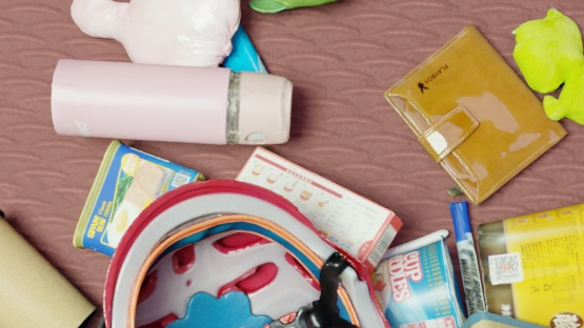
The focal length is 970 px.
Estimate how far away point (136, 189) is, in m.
0.820
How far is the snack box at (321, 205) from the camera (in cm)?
81.5
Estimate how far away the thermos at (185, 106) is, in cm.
83.1
